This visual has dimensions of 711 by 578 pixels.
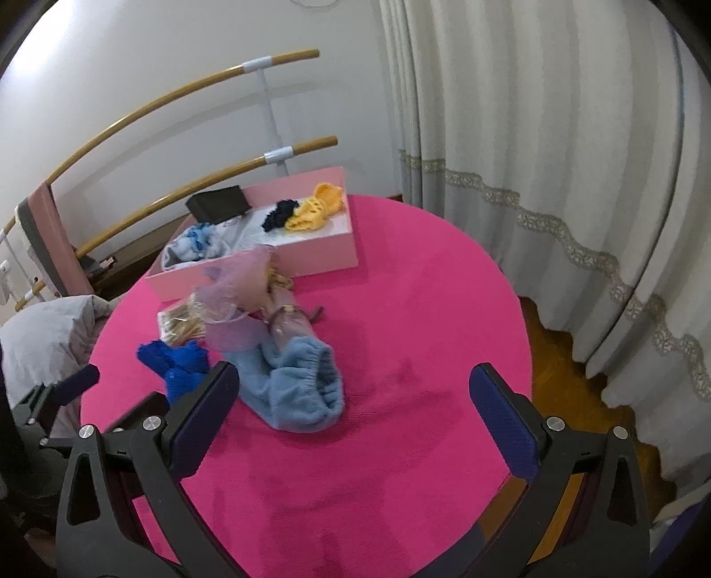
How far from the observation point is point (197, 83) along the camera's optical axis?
0.792 metres

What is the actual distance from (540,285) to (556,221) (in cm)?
29.7

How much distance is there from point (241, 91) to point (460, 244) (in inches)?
56.08

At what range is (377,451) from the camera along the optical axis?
0.165 metres

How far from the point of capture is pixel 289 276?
310 mm

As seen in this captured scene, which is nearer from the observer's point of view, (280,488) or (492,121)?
(280,488)

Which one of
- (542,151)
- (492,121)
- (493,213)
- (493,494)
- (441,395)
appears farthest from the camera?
(493,213)

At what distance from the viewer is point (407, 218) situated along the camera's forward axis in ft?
1.239

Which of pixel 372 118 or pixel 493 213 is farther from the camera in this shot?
pixel 372 118

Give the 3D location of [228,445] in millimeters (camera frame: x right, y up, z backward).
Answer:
(-97, -124, -174)

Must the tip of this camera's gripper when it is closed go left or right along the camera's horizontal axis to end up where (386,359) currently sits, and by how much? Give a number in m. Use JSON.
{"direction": "right", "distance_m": 0.027}

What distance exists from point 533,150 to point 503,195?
289 millimetres

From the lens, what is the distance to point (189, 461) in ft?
0.199

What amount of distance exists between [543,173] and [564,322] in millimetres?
574

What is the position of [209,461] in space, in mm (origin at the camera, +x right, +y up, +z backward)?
(-113, -137, -162)

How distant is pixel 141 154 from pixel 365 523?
67.51 inches

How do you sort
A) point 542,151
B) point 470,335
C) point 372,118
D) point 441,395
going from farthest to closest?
point 372,118 > point 542,151 > point 470,335 > point 441,395

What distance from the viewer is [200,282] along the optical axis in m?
0.303

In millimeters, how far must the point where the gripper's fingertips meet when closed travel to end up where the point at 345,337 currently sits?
114

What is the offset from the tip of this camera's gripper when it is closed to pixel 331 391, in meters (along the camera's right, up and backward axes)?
(-0.016, -0.041, -0.065)

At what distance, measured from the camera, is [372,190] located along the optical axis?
5.840 ft

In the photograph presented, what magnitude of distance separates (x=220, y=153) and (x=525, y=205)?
4.869 feet

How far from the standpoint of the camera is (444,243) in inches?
12.79

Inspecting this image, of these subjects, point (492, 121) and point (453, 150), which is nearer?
point (492, 121)

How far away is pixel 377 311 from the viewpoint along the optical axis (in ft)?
0.854

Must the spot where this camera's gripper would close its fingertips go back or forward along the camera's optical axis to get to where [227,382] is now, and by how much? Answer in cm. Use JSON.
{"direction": "back", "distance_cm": 3.3}

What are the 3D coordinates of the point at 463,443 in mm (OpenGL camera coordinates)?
(77, -108, -158)
